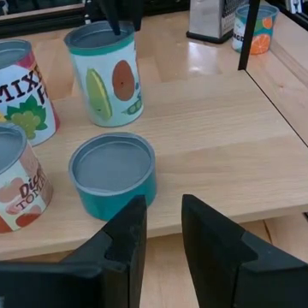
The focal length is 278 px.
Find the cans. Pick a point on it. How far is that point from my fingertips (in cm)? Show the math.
Where the fingertips would meet: at (162, 205), depth ≈ 11.0 cm
Cans: at (113, 175), depth ≈ 20.4 cm
Ahead = object depth - fingertip depth = 20.4 - 11.0 = 9.4 cm
Right of the fingertips ≈ -2.7 cm
Down from the fingertips ≈ -0.6 cm
Distance = √(ahead² + right² + down²) = √(9.4² + (-2.7)² + (-0.6)²) = 9.8 cm
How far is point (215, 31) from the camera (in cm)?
49.4
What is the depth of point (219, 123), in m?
0.273
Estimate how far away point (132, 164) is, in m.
0.209
